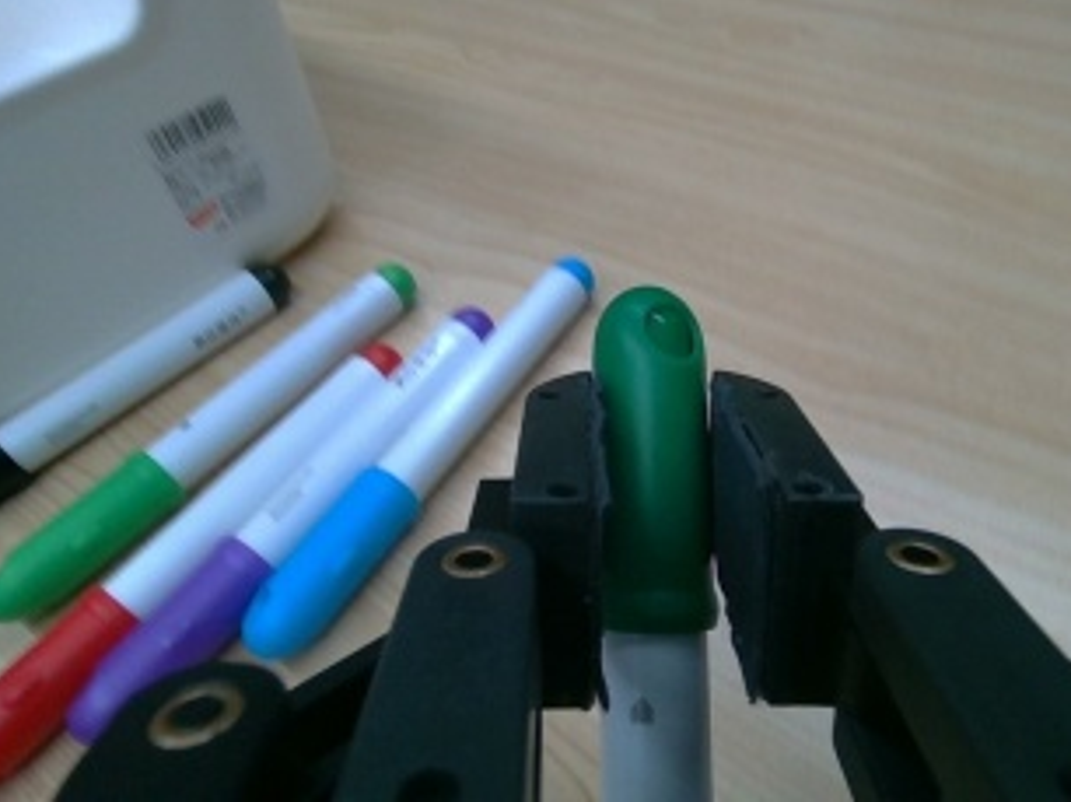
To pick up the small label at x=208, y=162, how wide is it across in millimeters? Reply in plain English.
Width-wise, the small label at x=208, y=162 comes in at 24 millimeters.
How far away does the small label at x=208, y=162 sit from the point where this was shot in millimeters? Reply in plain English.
The camera is separated from the small label at x=208, y=162 by 213 millimeters.
